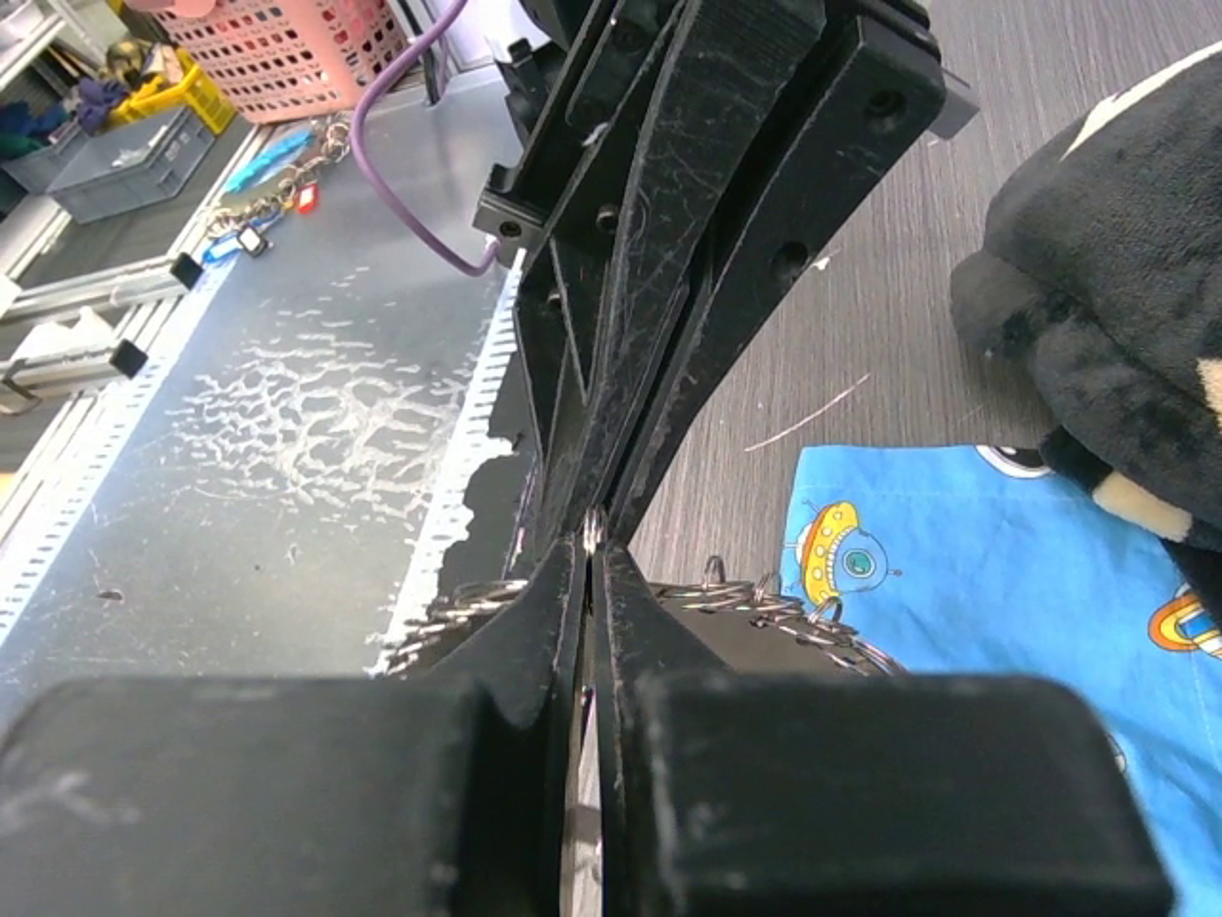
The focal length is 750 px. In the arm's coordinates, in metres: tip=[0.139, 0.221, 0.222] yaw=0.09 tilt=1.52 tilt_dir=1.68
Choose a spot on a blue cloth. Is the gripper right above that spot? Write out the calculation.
Blue cloth: at (969, 562)
Going straight down, the gripper lands at: (750, 803)
Gap right in the image ≈ 0.110 m
Gap up in the image ≈ 0.091 m
Image right, in the arm's axes = (cos(yaw), sin(yaw)) = (cos(0.09), sin(0.09)) = (0.996, 0.090)
Image up, in the arm's axes = (-sin(yaw), cos(yaw)) = (-0.090, 0.996)
Move = gap right × image right + gap up × image up = 0.110 × (0.996, 0.090) + 0.091 × (-0.090, 0.996) = (0.101, 0.101) m
New position = tip + move = (0.139, 0.221) + (0.101, 0.101) = (0.240, 0.322) m
Distance to move = √(0.101² + 0.101²) = 0.143 m
Lined up (within 0.02 m)? 0.143 ≥ 0.02, so no
